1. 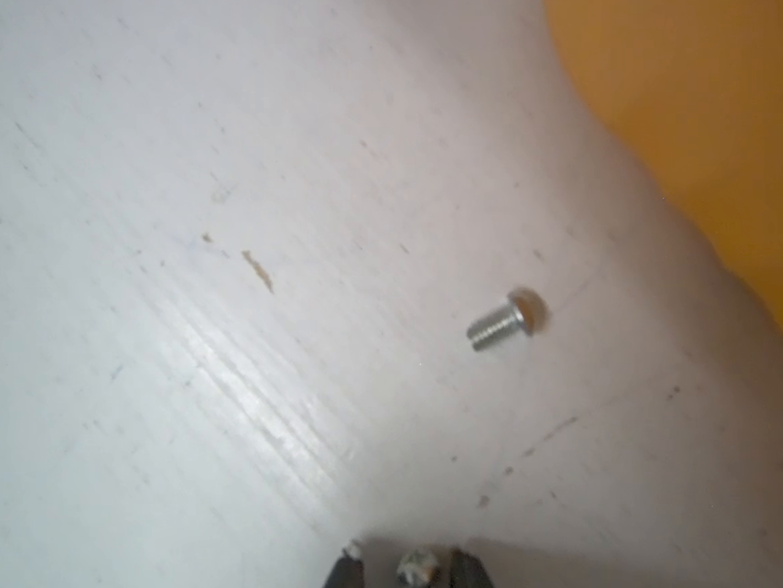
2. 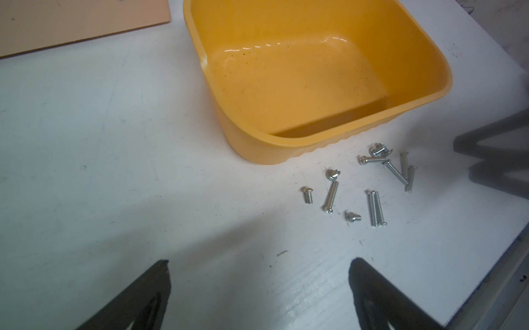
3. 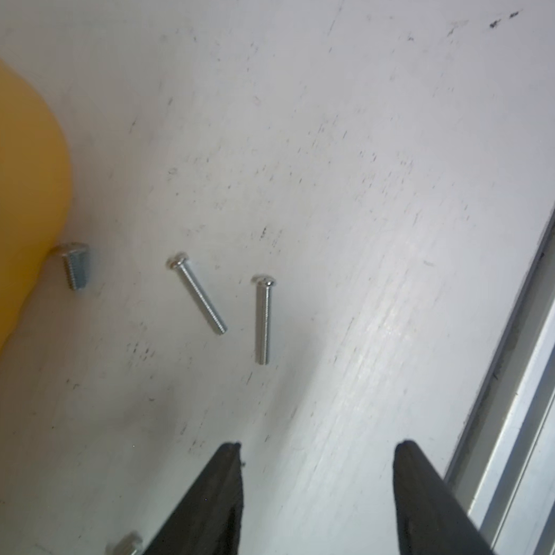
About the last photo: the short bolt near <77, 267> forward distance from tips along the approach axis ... 0.05 metres.
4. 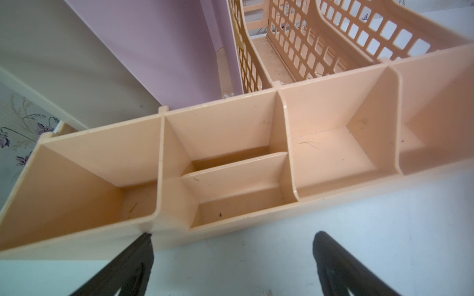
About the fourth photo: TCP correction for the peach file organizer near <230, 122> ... 0.00 metres left; 0.05 metres up.
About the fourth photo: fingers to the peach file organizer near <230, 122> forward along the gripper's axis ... 0.05 metres.
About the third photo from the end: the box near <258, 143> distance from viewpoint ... 0.12 metres.
